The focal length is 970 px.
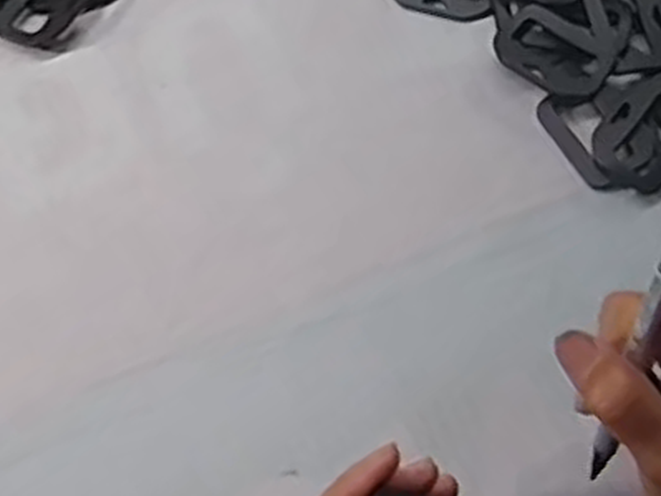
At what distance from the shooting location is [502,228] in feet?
1.473

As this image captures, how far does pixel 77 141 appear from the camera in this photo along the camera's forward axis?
1.664ft

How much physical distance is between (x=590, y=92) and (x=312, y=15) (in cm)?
15.8

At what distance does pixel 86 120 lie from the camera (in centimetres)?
51.2

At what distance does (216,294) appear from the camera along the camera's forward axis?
45.6cm

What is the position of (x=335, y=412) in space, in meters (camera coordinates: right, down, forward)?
(0.004, 0.069, 0.426)

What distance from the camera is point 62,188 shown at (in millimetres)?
496

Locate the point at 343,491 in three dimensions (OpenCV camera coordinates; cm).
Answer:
(0.6, 8.2, 34.3)

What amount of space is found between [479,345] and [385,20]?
0.641 feet

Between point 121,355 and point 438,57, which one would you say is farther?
point 438,57

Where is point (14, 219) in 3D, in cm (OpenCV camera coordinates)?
(-14.8, -1.5, 49.1)

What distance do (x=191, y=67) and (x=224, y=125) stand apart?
43 millimetres

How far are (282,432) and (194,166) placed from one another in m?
0.142

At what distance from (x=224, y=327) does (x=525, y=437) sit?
0.463 feet

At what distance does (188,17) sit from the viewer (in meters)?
0.535

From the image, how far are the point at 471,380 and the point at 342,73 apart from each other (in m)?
0.178

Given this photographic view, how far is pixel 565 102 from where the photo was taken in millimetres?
481

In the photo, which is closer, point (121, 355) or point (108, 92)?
point (121, 355)

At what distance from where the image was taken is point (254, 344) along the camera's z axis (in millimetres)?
442

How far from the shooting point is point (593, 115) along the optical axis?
1.558 ft
